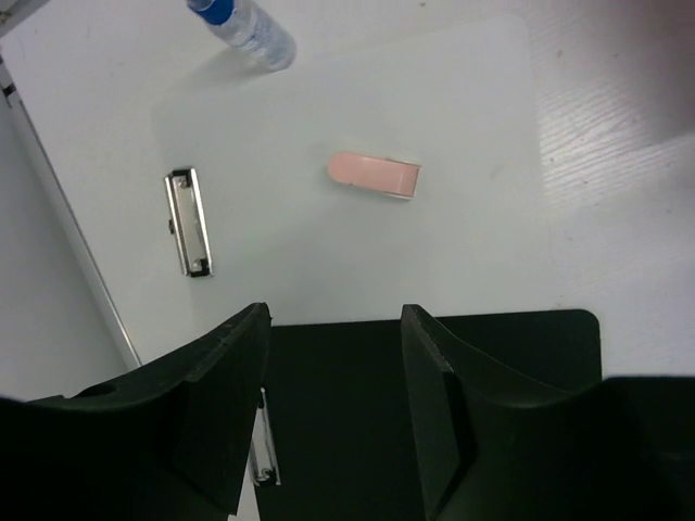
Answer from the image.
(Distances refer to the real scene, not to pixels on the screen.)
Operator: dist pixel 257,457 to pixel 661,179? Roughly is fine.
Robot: Just about 402 millimeters.
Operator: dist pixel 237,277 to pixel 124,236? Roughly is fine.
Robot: Just about 122 millimeters.
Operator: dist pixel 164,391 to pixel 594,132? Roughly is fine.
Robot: Just about 314 millimeters.
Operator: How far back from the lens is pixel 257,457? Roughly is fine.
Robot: Looks like 402 millimeters.
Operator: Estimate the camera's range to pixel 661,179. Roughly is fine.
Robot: 283 millimeters, roughly.
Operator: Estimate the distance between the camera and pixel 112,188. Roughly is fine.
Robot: Its depth is about 391 millimeters.
